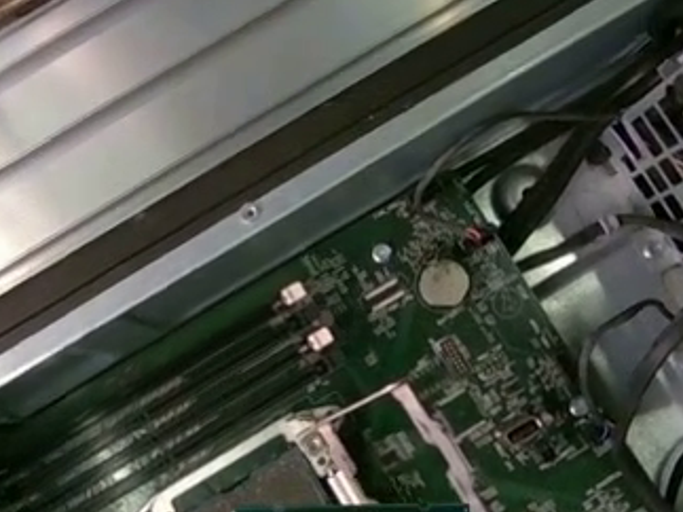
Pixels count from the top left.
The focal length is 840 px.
[request] What's the depth of the motherboard at (557, 489) in this frame? Use inches. Answer in JSON.
[reply] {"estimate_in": 13.2}
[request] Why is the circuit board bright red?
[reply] The circuit board is actually green, not red.
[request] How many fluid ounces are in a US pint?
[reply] There are 16 US fluid ounces in a US pint.
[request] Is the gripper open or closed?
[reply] Can't tell; its jaws aren't clearly visible.
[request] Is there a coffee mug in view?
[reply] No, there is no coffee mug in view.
